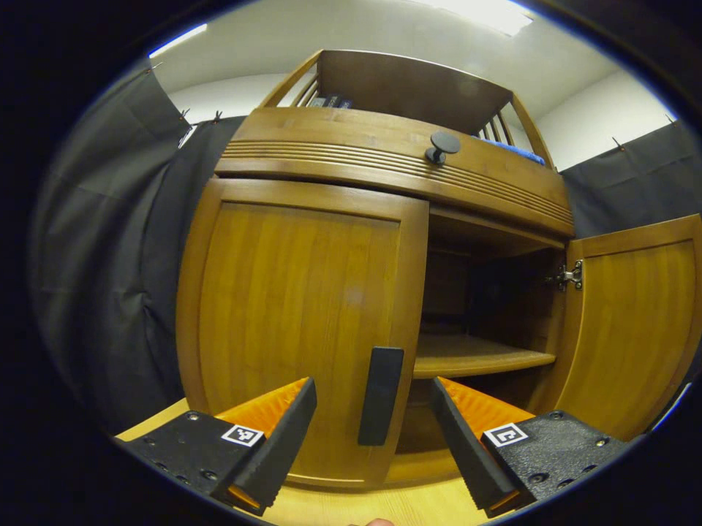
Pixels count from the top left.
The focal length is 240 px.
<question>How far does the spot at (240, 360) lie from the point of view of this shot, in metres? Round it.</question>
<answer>0.21 m</answer>
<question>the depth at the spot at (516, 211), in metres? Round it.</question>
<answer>0.25 m</answer>
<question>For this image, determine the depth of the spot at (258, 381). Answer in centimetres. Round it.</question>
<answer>21 cm</answer>
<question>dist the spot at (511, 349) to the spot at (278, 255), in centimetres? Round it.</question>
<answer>43 cm</answer>
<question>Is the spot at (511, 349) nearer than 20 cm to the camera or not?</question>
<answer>no</answer>
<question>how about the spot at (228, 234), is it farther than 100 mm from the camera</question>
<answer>yes</answer>
